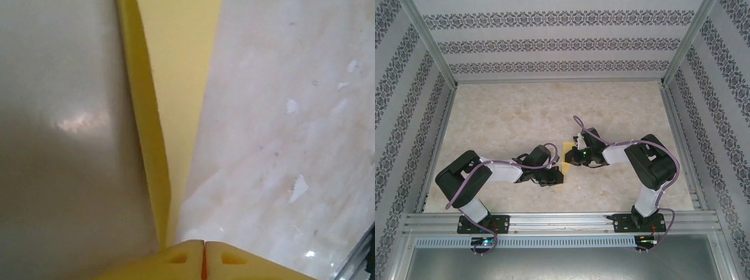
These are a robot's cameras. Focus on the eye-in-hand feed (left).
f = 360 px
What's the camera depth reading for the long creased strip seen at 176,18, in millimetres? Digits only. Answer: 72
The long creased strip seen at 176,18: how far above or below the gripper axis, as the wrist camera sees it, in millimetres? Digits only. Use signs: + is down. Answer: -60
What lateral offset separates the long creased strip seen at 176,18 from the gripper's fingertips, in millimetres? Digits only. Use signs: + is right. Answer: -6
